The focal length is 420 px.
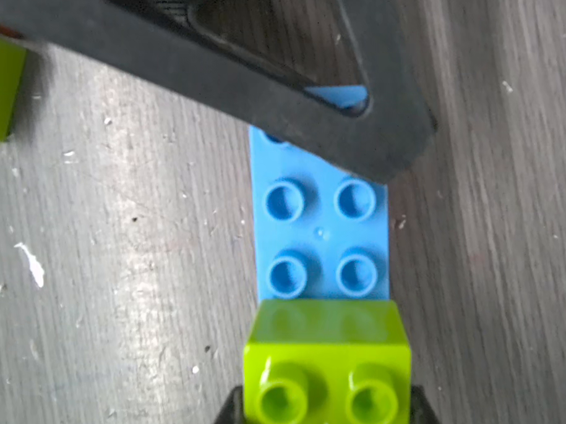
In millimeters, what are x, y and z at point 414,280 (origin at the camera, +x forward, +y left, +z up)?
(135, -44, -21)

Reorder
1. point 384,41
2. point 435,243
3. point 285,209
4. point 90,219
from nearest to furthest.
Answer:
point 384,41 → point 285,209 → point 435,243 → point 90,219

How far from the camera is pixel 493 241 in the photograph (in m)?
0.129

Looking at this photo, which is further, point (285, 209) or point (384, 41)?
point (285, 209)

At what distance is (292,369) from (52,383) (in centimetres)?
11.7

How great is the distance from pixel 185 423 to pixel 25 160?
10.1cm

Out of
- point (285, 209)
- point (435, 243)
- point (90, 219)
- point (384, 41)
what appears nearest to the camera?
point (384, 41)

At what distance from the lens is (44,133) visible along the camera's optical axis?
15.5 cm

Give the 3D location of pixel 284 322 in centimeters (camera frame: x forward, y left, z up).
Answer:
(8.9, -0.1, -2.1)

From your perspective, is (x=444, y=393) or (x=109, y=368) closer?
(x=444, y=393)

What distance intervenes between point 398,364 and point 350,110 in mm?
49

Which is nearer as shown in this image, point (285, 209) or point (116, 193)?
point (285, 209)

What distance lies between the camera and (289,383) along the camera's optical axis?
0.078 metres

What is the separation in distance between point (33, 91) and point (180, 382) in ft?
0.349

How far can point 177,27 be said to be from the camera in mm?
79

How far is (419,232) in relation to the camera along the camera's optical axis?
0.437ft

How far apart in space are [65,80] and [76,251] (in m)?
0.055

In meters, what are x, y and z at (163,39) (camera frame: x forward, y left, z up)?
(0.076, 0.021, 0.029)

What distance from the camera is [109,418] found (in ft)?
0.521

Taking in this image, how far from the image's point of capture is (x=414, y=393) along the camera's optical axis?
86 millimetres

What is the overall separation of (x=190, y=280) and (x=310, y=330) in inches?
2.89

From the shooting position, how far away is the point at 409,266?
13.5 cm

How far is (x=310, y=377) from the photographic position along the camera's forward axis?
81 mm
